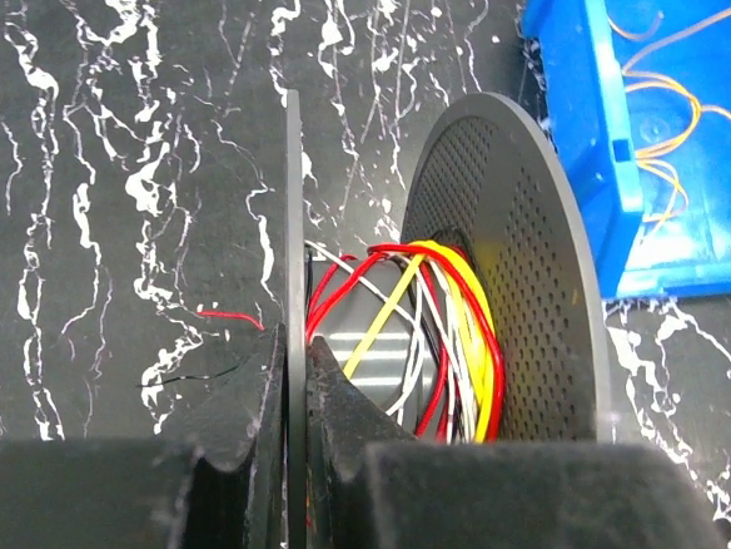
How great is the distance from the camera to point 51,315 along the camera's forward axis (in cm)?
39.2

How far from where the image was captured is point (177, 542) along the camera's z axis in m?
0.032

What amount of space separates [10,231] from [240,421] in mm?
420

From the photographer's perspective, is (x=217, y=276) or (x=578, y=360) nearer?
(x=578, y=360)

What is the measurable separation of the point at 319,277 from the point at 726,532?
12.89 inches

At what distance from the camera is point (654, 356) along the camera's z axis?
0.368 meters

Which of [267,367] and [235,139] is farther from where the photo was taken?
[235,139]

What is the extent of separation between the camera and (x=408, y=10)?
0.415 metres

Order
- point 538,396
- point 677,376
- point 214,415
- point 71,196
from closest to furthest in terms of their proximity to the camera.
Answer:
point 214,415 → point 538,396 → point 677,376 → point 71,196

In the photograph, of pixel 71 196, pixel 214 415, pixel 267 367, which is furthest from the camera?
pixel 71 196

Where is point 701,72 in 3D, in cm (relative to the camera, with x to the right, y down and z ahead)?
(22.5, -13.6, 39.0)

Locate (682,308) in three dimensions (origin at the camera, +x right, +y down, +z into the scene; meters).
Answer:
(0.203, 0.022, 0.372)

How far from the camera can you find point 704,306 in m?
0.372

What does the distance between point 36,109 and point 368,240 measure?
11.71 inches

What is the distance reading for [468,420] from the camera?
0.530ft

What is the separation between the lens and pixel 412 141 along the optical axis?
0.399 m

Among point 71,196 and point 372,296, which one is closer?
point 372,296

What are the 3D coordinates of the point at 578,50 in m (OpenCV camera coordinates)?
(0.119, -0.126, 0.320)

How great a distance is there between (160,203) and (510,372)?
325 millimetres

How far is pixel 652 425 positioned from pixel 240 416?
0.350m

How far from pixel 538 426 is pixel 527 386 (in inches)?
0.43

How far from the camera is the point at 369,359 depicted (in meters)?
0.169

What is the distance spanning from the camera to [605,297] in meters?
0.322
